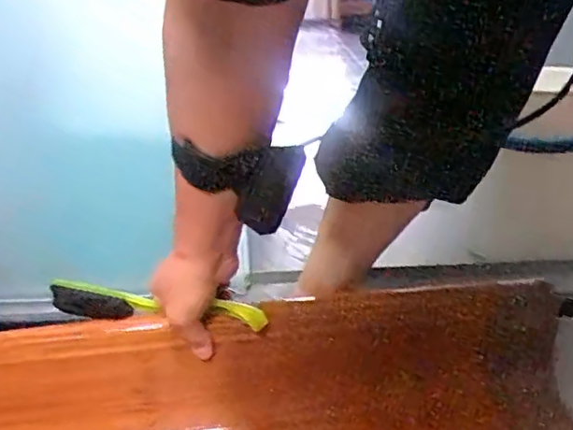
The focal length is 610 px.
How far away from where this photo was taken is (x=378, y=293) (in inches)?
25.16

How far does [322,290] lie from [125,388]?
21.5 cm

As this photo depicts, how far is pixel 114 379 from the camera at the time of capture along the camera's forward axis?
0.599m

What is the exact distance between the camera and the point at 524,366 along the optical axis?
600 mm

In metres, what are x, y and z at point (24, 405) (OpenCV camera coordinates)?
(-0.245, 0.178, 0.590)

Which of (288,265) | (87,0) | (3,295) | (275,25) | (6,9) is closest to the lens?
(275,25)

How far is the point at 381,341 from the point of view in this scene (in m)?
0.619

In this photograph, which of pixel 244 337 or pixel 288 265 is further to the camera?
pixel 288 265

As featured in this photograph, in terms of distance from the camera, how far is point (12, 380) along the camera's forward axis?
0.589 m

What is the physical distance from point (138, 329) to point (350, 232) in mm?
236

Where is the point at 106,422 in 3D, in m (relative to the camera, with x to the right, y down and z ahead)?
(-0.173, 0.200, 0.601)

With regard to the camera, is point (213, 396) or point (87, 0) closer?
point (213, 396)

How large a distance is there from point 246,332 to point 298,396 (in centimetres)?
8.1

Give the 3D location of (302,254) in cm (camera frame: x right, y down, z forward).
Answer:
(2.7, 6.6, 102.0)

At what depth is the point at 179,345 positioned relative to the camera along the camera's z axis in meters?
0.580

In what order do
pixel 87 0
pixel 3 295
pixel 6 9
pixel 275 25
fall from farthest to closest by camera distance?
pixel 3 295, pixel 87 0, pixel 6 9, pixel 275 25

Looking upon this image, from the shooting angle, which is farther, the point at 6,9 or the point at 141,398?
the point at 141,398

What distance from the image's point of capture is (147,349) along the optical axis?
59.8cm

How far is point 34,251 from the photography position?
91.0 centimetres

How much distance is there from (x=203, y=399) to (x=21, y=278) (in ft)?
1.366

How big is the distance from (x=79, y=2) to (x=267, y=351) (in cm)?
41.0

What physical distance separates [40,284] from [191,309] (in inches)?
19.33

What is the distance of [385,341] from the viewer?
618 mm
